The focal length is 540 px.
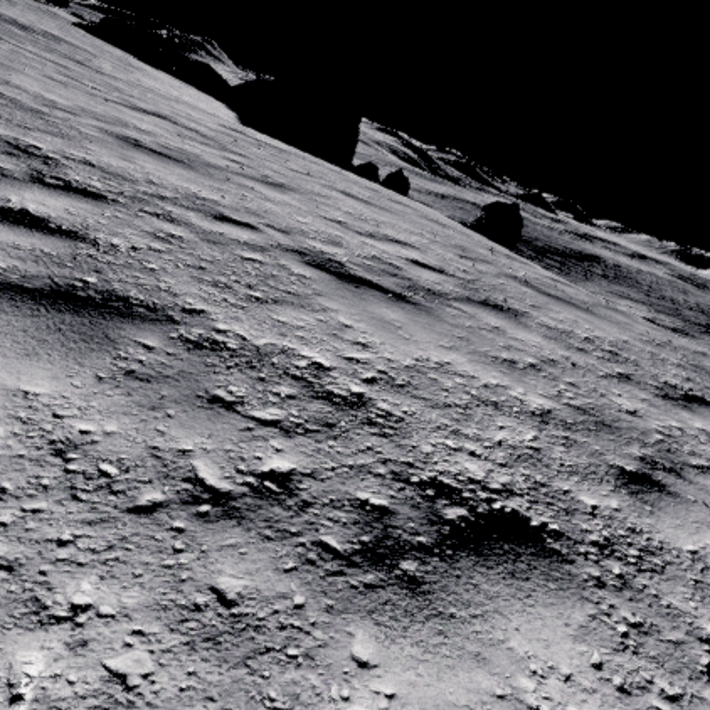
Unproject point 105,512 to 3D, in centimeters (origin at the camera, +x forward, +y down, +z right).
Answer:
(159, 45, -70)

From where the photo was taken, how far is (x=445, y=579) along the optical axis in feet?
5.66

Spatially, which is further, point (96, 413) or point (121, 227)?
point (121, 227)

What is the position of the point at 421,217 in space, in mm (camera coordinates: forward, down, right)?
(10893, -2738, 1381)

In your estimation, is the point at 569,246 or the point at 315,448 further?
the point at 569,246

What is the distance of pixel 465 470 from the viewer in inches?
94.5

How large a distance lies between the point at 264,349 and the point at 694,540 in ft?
7.77

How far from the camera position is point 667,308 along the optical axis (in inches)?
2155

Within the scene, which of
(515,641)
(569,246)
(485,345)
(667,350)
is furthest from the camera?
(569,246)

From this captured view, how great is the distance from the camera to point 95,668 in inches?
46.6

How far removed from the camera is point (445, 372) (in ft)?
11.3

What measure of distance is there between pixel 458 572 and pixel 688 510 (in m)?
1.75

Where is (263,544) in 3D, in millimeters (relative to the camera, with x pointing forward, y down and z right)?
(1645, 579, -272)

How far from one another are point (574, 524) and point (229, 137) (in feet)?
37.8

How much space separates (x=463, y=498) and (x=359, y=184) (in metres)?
11.3

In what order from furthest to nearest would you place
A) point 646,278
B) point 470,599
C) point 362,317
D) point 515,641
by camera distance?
point 646,278 → point 362,317 → point 470,599 → point 515,641

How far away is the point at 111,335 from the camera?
2.54 m

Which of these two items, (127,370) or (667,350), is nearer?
(127,370)

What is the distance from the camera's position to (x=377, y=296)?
14.9ft

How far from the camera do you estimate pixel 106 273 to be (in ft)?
10.4

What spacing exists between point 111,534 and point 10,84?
8.74 meters

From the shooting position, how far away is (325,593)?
154 centimetres

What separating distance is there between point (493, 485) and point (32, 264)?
2571mm
